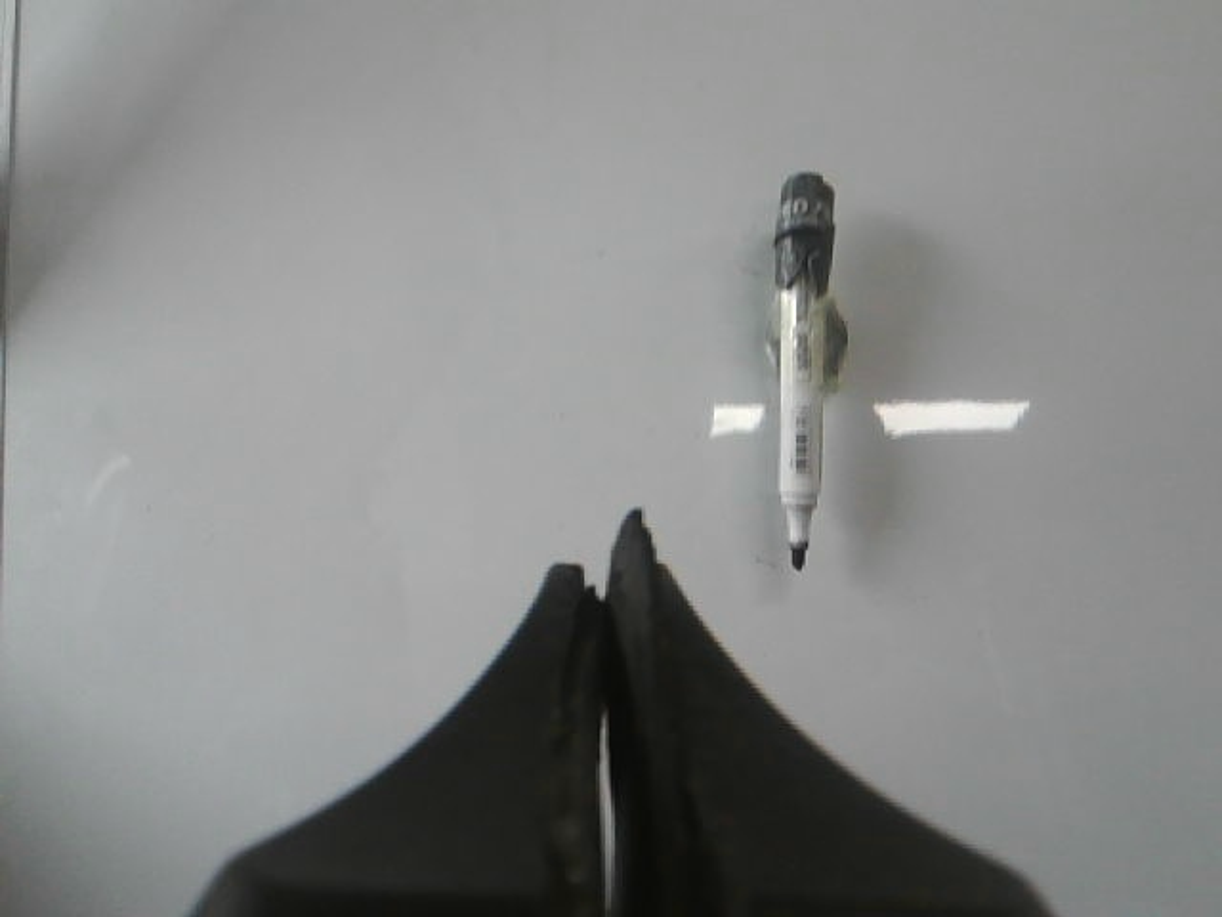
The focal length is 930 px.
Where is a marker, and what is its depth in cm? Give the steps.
Position in the image: (804, 310)
Edge pixels: (803, 174), (814, 508)
Span in pixels = sqrt((814 - 803)^2 + (508 - 174)^2) = 334 px
Physical span: about 11.6 cm
Depth = focal length * physical span / span in pixels = 930 * 11.6 / 334 = 32.3 cm
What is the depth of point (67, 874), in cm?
34.5
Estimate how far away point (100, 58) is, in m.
0.380
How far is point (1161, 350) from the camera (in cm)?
35.0
